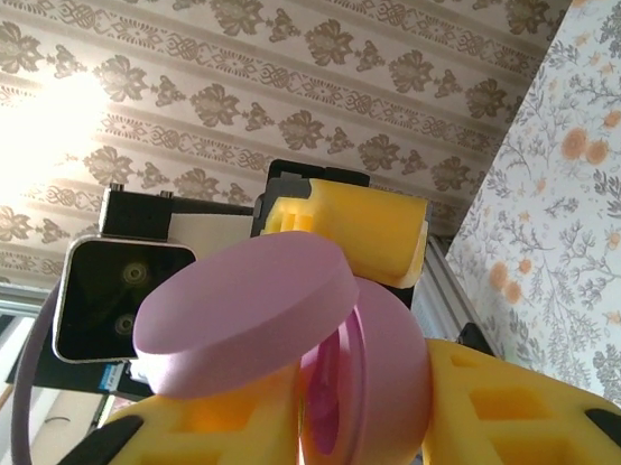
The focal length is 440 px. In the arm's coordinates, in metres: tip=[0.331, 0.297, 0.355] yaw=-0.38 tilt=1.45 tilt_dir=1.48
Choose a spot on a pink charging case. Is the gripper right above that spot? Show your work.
Pink charging case: pixel (369, 394)
Spot straight below the gripper: (361, 362)
Error right in the image ≈ 0.015 m
Error up in the image ≈ -0.013 m
Image right, in the arm's axes = (cos(yaw), sin(yaw)) = (cos(-0.38), sin(-0.38)) = (0.929, -0.371)
Image up, in the arm's axes = (-sin(yaw), cos(yaw)) = (0.371, 0.929)
Move = error right * image right + error up * image up = 0.015 * (0.929, -0.371) + (-0.013) * (0.371, 0.929) = (0.009, -0.018) m
New position = tip + move = (0.331, 0.297) + (0.009, -0.018) = (0.340, 0.279) m
Distance to move = sqrt(0.009^2 + (-0.018)^2) = 0.02012 m
Lined up (within 0.02 m)? 0.02012 >= 0.02, so no
